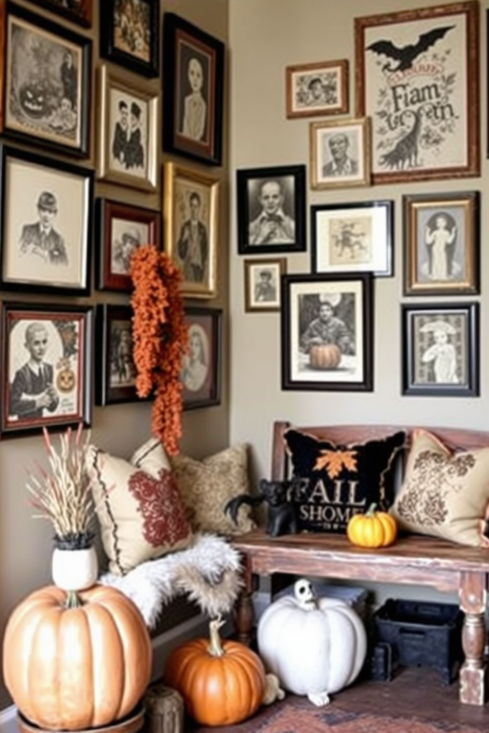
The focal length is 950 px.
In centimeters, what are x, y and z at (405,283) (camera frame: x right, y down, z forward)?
(70, -36, 416)

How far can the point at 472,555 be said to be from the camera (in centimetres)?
350

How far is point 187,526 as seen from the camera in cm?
360

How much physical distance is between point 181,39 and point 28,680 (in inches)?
104

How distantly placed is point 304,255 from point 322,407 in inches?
27.5

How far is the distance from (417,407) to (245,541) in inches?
38.6

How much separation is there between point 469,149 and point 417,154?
0.22 metres

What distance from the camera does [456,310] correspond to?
160 inches

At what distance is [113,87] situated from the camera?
353 cm

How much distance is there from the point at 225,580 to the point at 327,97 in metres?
2.19

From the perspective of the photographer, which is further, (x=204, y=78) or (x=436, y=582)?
(x=204, y=78)

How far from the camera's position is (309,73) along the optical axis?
4339mm

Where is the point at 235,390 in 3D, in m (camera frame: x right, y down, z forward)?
(-0.04, 0.11, 4.51)

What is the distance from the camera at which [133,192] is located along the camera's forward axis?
3.71 meters

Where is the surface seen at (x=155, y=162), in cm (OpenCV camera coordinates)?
(-35, -81, 380)

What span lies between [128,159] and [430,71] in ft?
4.68

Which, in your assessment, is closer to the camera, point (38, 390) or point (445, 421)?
point (38, 390)

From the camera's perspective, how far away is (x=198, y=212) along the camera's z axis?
418cm

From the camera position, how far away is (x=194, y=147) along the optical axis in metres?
4.14

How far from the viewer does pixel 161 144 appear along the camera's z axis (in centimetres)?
389
